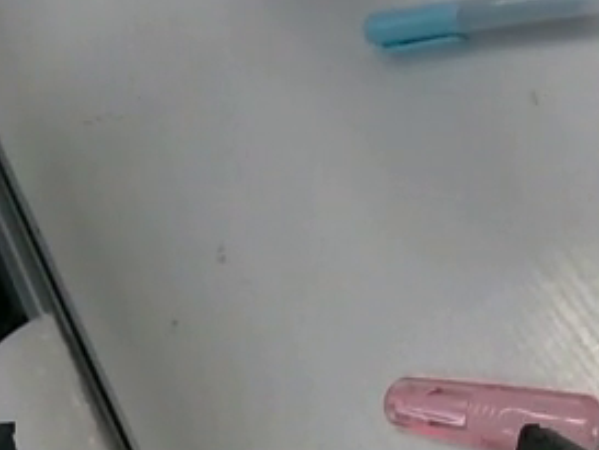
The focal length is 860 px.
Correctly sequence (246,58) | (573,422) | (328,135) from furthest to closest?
1. (246,58)
2. (328,135)
3. (573,422)

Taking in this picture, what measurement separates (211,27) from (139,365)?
0.190 meters

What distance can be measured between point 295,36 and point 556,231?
0.583 ft

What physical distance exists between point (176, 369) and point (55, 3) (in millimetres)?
269

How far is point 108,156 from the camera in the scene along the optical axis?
482mm

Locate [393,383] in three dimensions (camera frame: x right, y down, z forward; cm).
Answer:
(3.9, 6.6, 35.6)

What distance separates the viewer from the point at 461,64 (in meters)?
0.403

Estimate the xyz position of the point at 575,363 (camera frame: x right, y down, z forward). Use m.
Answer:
(0.106, 0.053, 0.326)

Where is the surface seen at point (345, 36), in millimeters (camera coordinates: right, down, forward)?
(23, -92, 440)

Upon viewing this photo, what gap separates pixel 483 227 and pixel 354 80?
0.106m

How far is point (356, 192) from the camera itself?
0.401m

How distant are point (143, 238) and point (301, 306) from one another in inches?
4.09

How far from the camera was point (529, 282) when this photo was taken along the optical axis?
347 mm

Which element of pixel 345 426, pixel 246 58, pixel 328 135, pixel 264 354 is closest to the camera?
pixel 345 426

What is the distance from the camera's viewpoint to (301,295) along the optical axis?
392mm

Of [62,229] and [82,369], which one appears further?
[62,229]

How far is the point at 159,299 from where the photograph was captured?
429mm

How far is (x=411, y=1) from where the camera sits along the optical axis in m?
0.431

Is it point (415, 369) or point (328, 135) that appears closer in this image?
point (415, 369)

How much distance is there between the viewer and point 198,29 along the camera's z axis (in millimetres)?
488

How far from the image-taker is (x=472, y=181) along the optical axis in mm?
377

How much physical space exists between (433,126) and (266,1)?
0.131 meters
